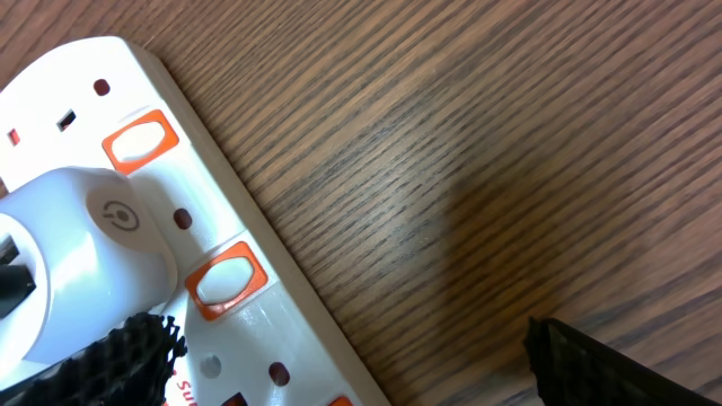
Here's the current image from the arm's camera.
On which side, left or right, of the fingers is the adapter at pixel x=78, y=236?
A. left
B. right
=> A. left
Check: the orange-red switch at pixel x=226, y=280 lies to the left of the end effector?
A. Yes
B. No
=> A. Yes
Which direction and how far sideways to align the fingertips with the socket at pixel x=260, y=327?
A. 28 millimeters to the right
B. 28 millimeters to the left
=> B. 28 millimeters to the left
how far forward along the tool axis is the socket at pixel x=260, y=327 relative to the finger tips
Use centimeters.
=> 1.0 centimeters.
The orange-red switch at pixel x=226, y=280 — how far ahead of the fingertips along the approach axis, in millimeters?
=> 18 millimeters.
